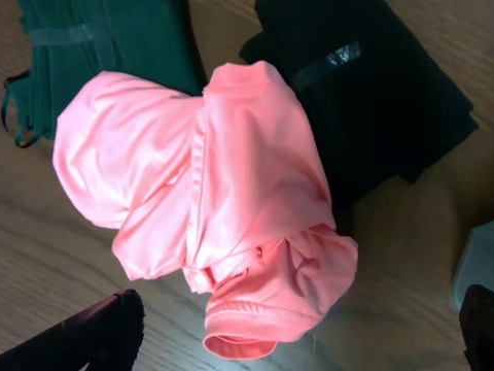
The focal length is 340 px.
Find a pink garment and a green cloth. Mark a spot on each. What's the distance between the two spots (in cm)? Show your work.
Pink garment: pixel (190, 171), depth ≈ 22.5 cm
Green cloth: pixel (129, 36), depth ≈ 27.0 cm
Difference across the image ≈ 13.0 cm
Depth difference = 27.0 − 22.5 = 4.5 cm
Straight-line distance = √(difference across the image² + depth difference²) = √(13.0² + 4.5²) = 13.8 cm
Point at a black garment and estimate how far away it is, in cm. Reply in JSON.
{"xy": [387, 107], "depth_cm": 25.8}
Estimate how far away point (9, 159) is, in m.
0.29
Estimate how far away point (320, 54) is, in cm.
25.5
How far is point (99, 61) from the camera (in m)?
0.26
